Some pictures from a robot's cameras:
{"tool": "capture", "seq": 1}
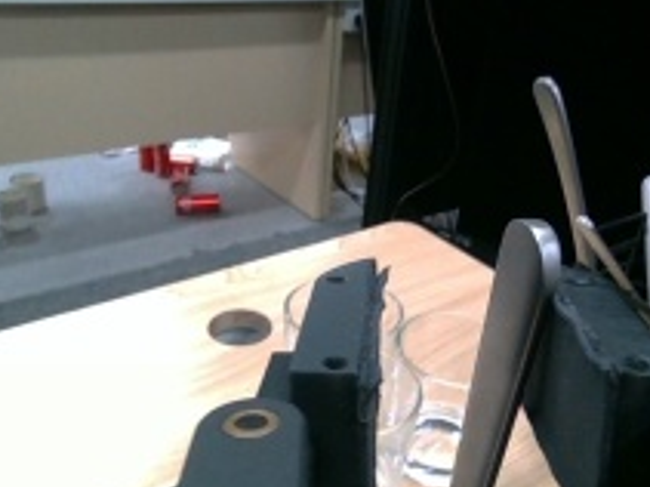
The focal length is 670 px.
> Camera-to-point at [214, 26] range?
Approx. 1.74 metres
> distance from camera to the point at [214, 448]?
Approx. 0.07 metres
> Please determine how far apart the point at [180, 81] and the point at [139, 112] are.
Approx. 0.13 metres
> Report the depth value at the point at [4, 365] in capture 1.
Approx. 0.48 metres
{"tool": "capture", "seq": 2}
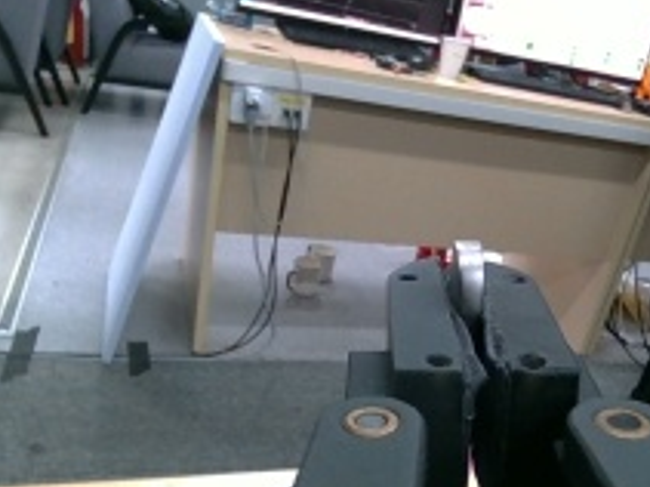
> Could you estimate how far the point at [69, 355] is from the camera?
Approx. 1.62 metres
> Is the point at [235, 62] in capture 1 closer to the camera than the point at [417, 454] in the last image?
No
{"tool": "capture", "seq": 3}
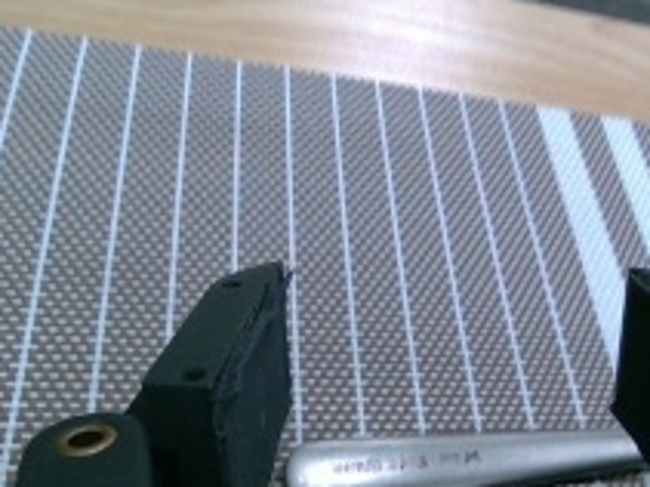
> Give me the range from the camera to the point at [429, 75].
Approx. 0.20 metres
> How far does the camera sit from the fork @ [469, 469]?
Approx. 0.13 metres
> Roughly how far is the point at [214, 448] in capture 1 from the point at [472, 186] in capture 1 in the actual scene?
Approx. 1.64 metres
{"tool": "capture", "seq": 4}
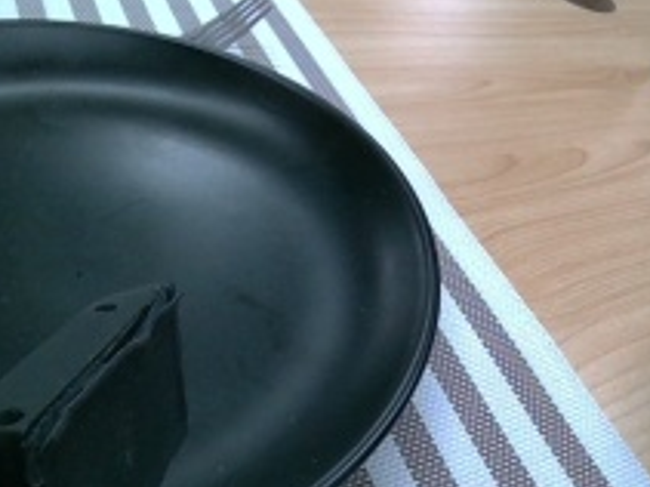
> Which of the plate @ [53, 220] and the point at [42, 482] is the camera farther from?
The plate @ [53, 220]
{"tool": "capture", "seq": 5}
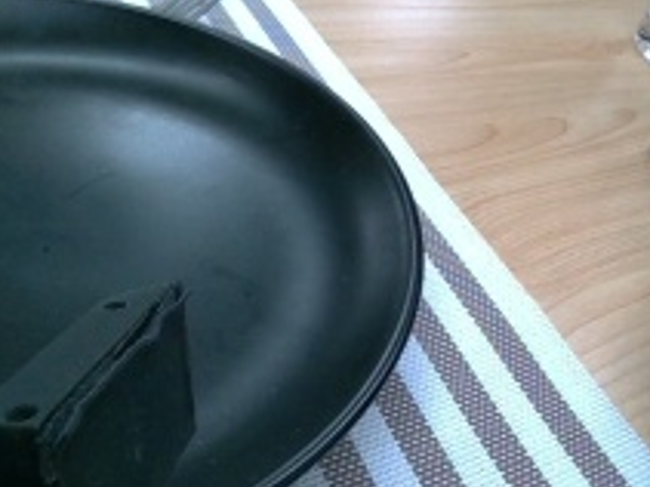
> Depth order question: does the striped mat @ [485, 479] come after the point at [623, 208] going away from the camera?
No
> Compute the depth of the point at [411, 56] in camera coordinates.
Approx. 0.33 metres
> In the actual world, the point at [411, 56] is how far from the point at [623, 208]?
Approx. 0.13 metres
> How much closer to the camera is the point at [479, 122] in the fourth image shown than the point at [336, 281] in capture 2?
1.91 metres
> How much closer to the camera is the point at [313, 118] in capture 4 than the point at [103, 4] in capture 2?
3.25 metres
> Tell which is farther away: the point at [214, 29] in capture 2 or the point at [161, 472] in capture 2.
The point at [214, 29] in capture 2
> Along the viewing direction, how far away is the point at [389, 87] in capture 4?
Approx. 0.33 metres
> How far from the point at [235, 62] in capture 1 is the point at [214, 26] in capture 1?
Approx. 0.12 metres
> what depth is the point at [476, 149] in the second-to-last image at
Approx. 0.30 metres
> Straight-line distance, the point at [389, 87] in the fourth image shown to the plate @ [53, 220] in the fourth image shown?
Approx. 0.17 metres
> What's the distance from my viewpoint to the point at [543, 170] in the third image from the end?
Approx. 0.19 metres
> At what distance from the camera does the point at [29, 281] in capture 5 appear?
Approx. 0.19 metres
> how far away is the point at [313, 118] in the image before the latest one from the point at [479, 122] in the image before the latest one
Approx. 0.10 metres
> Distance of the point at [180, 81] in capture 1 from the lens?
Approx. 1.76 metres
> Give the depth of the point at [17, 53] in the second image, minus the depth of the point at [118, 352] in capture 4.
2.97 metres
